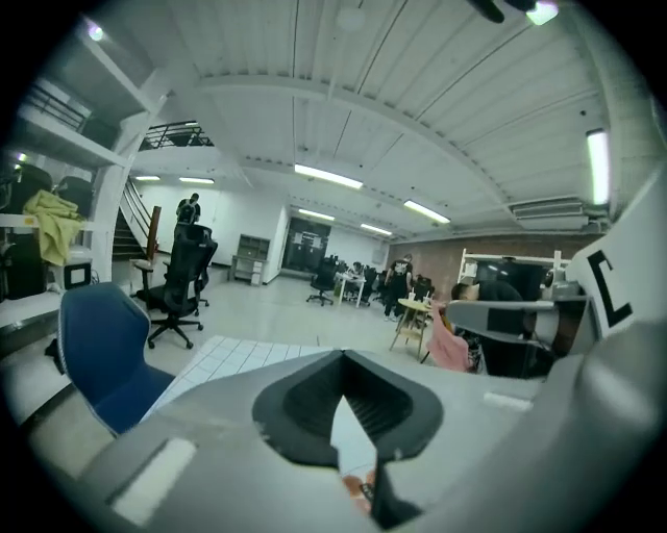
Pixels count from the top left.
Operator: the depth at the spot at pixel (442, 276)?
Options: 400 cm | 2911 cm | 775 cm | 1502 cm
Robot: 400 cm
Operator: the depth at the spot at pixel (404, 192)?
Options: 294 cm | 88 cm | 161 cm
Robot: 294 cm
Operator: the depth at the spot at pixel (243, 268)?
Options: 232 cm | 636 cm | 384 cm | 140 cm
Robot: 384 cm
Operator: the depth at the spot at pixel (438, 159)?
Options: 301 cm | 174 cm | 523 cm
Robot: 174 cm
